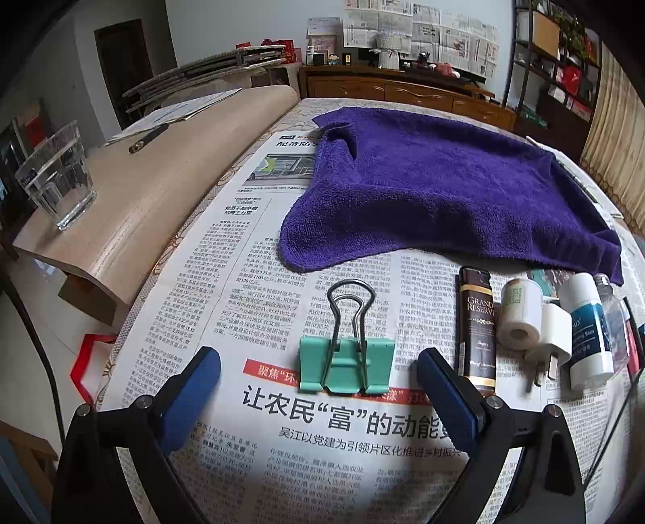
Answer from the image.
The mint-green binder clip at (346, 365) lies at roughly 104 mm from the camera.
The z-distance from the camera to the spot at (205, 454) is 90 mm.
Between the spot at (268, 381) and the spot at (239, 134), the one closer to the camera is the spot at (268, 381).
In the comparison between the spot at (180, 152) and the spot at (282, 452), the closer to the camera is the spot at (282, 452).
